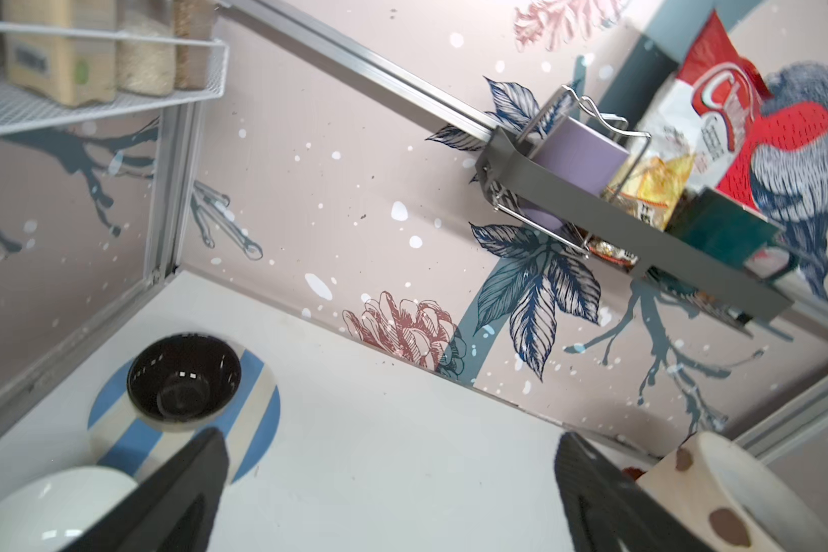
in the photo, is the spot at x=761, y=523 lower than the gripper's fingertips yes
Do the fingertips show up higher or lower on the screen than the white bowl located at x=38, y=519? higher
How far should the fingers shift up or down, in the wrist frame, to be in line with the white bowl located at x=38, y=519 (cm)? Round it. down: 21
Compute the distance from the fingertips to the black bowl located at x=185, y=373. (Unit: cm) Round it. 42
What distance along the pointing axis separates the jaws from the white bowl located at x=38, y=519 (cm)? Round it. 9
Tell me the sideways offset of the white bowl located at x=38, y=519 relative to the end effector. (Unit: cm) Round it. left: 28
